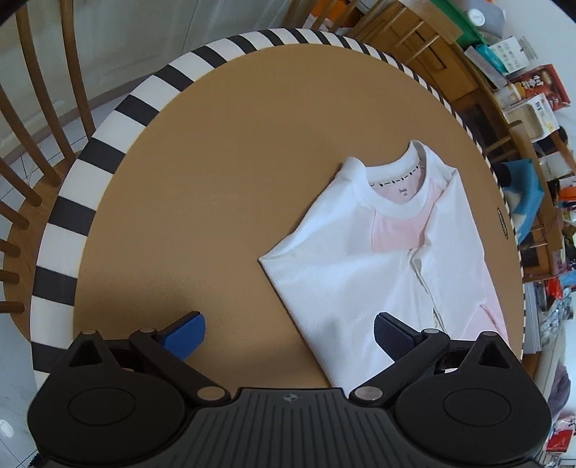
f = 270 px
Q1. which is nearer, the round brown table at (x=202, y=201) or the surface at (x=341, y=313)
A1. The round brown table at (x=202, y=201).

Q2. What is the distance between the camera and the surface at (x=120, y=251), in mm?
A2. 135 millimeters.

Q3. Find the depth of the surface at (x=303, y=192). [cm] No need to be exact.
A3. 20 centimeters.

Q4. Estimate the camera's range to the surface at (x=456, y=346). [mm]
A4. 82 millimeters.

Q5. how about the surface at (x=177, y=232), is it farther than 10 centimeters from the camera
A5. Yes.

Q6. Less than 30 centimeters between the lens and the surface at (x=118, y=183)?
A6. Yes.

